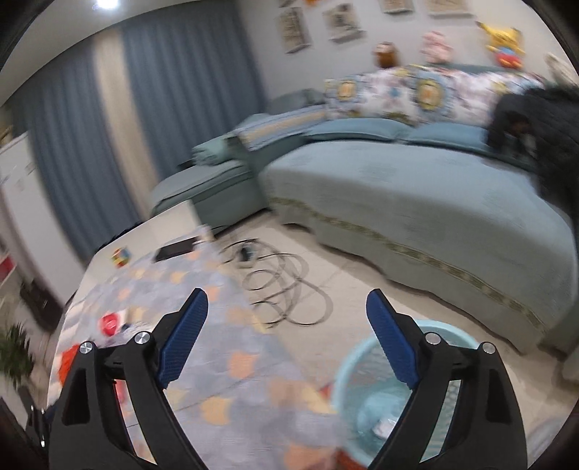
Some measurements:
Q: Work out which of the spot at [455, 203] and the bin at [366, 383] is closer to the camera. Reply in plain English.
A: The nearer to the camera, of the spot at [455, 203] and the bin at [366, 383], is the bin at [366, 383].
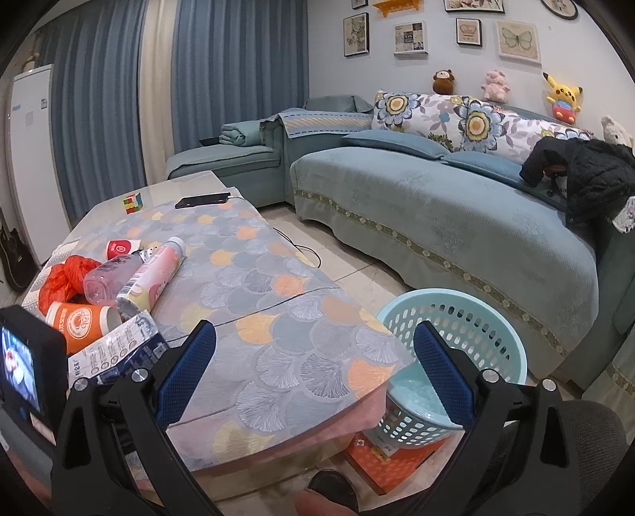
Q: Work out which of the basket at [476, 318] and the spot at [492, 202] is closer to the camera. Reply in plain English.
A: The nearer to the camera, of the basket at [476, 318] and the spot at [492, 202], is the basket at [476, 318].
